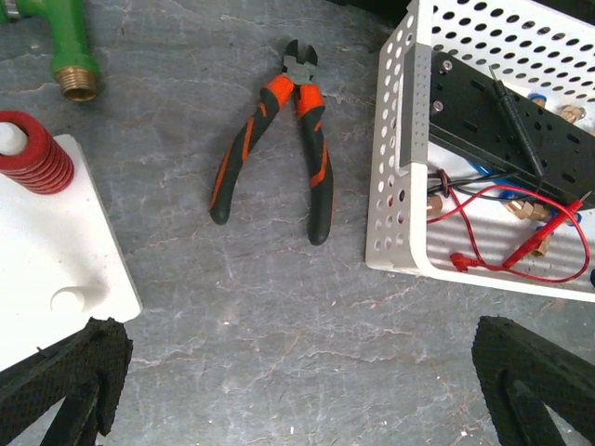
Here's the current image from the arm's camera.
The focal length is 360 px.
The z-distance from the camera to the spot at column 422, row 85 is 22.2 cm.
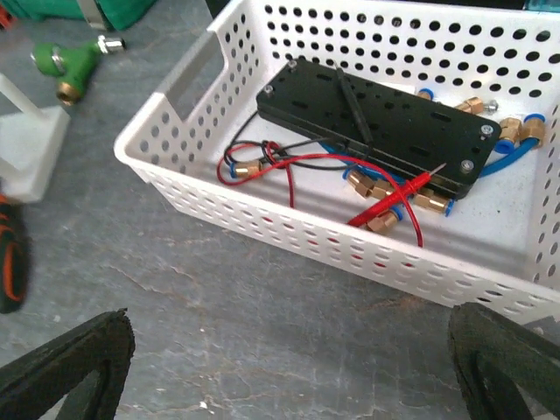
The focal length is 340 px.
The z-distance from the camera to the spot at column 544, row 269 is 20.1 cm.
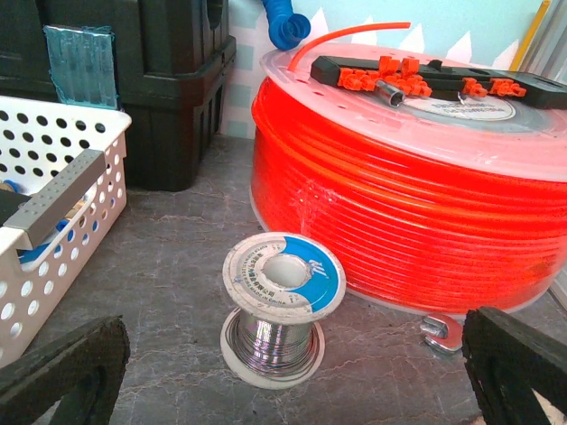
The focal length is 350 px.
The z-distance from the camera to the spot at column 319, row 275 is 18.0 cm.
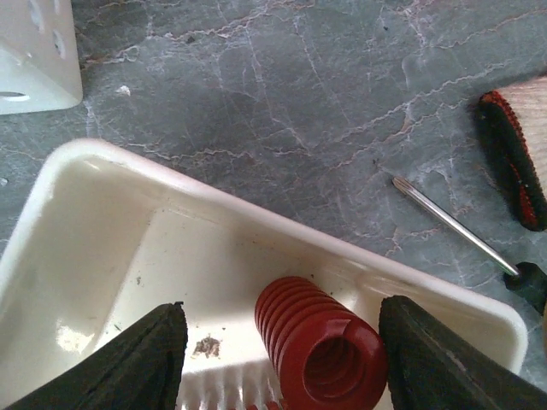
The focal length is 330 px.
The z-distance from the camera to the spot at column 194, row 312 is 12.9 cm.
